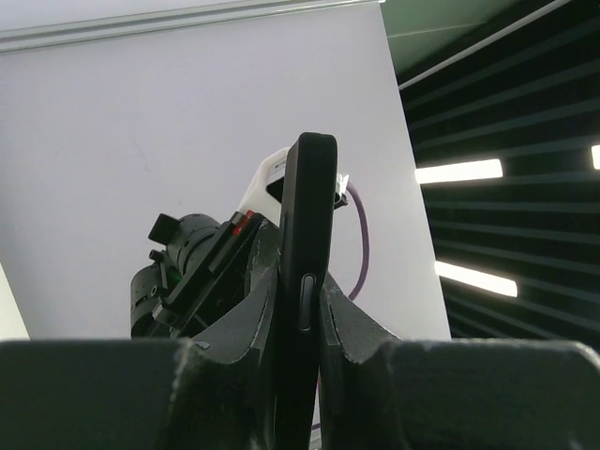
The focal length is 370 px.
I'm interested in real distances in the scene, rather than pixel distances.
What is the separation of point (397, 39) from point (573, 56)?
85.0 centimetres

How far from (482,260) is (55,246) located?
2.732 meters

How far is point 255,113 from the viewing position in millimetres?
821

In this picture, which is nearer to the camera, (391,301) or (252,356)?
(252,356)

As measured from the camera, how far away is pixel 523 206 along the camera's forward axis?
2.220 meters

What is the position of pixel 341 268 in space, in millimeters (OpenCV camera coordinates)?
(91, 89, 871)

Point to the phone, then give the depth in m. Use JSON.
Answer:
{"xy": [306, 234], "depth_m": 0.106}

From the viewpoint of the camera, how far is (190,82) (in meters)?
0.785

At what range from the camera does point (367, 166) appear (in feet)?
2.908

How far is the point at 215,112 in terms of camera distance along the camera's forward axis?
0.801 m

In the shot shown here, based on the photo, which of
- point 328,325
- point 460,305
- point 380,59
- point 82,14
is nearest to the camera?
point 328,325

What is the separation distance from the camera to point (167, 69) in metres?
0.772

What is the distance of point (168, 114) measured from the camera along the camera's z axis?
0.777m

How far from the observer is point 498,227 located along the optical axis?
2.486m

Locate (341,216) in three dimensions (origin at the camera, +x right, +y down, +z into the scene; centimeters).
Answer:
(9.0, -3.5, 86.2)

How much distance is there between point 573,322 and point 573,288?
248 mm

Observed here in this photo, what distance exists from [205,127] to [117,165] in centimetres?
19.9

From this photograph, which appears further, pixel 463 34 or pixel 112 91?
pixel 463 34
